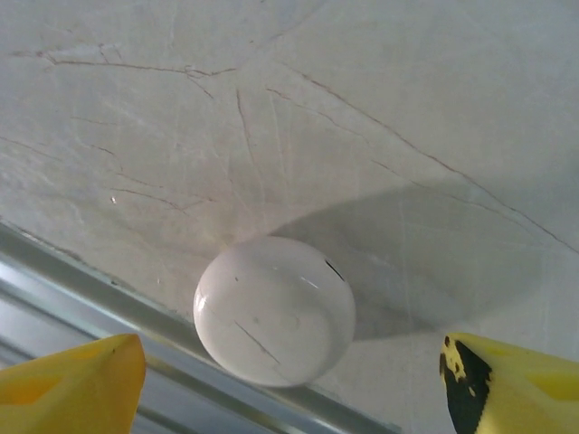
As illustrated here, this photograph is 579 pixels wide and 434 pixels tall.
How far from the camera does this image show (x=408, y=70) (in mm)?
89

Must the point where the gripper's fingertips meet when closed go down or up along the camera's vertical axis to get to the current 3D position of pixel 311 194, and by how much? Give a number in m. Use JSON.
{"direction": "up", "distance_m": 0.042}

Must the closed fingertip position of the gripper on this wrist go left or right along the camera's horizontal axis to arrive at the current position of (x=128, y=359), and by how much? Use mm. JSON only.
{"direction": "left", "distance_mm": 40}

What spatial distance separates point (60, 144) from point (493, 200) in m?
0.130

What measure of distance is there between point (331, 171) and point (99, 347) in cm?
7.3

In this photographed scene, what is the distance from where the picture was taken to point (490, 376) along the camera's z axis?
7.0 centimetres

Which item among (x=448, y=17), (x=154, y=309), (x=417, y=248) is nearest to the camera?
(x=448, y=17)

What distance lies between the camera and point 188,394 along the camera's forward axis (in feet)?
0.464

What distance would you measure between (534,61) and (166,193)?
10.5cm

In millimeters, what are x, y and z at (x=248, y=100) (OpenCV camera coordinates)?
(-10, -32, 97)

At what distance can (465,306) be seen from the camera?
0.112 metres

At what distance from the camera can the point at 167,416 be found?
0.151 m

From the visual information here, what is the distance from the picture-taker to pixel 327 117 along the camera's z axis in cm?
9.6

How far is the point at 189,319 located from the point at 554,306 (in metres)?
0.120

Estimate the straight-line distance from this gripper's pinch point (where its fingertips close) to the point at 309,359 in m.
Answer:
0.013

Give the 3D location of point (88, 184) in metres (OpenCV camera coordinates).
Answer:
(-0.063, -0.011, 0.113)

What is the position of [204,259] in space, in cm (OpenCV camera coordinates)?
(-2.7, 1.4, 11.9)

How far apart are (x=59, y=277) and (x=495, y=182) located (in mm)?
148

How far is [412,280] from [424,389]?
0.153 feet

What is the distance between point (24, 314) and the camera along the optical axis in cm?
13.6

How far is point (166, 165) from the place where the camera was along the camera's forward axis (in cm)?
10.7

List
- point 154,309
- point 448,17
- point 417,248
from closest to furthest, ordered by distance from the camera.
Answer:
point 448,17 < point 417,248 < point 154,309

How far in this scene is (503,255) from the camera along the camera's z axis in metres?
0.104

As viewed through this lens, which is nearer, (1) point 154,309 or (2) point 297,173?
(2) point 297,173

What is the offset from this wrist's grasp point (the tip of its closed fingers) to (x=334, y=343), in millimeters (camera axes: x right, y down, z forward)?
(12, 0, 8)

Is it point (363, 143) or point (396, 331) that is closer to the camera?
point (363, 143)
